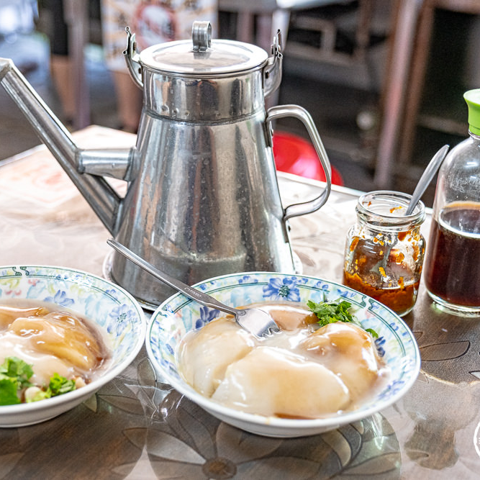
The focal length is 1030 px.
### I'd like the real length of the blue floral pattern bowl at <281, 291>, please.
~15.8 cm

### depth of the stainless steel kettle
~63.9 cm

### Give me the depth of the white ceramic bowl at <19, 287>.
~64.4 cm

